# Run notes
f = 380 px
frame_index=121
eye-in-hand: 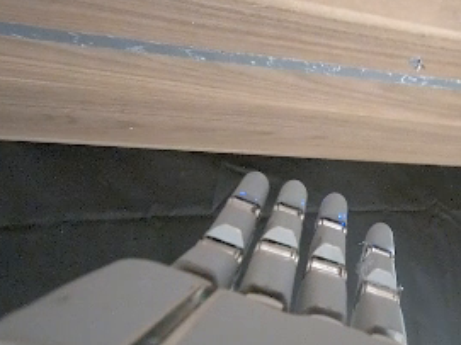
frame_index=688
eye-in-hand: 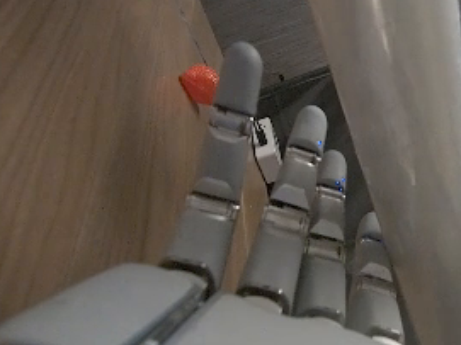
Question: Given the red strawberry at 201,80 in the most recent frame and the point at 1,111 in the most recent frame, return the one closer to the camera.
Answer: the point at 1,111 in the most recent frame

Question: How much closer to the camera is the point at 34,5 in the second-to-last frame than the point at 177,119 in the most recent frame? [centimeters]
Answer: 8.3 cm

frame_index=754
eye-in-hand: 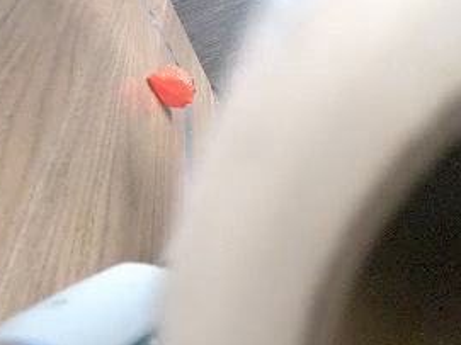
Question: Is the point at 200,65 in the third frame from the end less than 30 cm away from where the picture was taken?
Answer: no

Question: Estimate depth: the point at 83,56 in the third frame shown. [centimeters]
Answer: approximately 35.7 cm

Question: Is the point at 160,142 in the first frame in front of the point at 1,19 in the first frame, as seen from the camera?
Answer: no

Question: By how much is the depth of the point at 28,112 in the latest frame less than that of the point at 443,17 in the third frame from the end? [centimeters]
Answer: 4.2 cm

